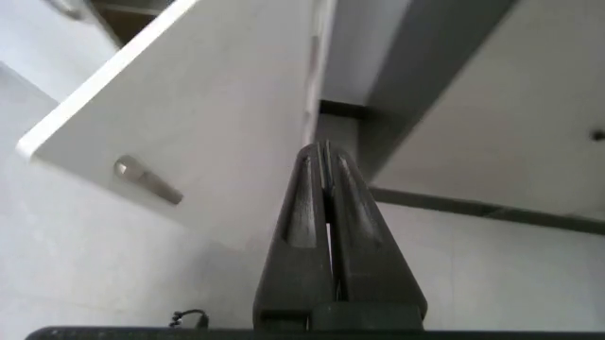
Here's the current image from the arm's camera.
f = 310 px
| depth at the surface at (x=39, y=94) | 102 centimetres |
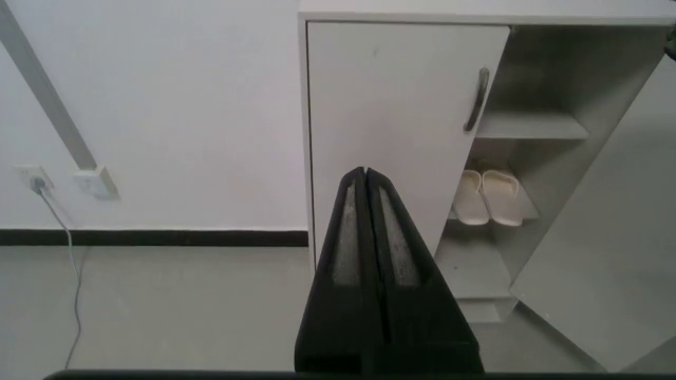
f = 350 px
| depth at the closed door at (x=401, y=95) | 43 centimetres |
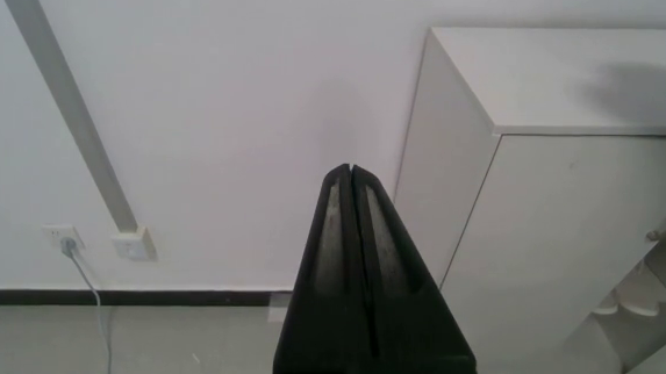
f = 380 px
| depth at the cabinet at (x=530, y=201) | 37 centimetres |
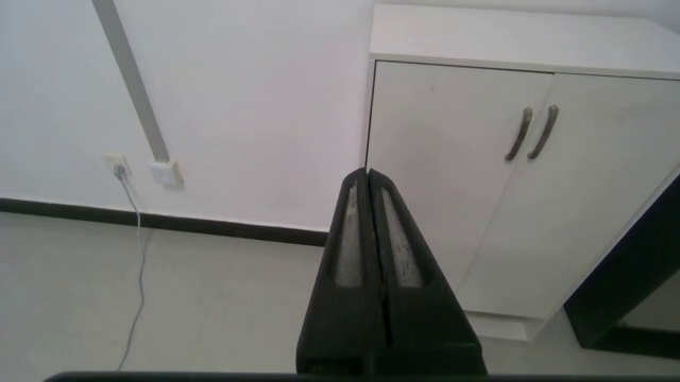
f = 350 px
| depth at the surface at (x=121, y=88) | 83 centimetres |
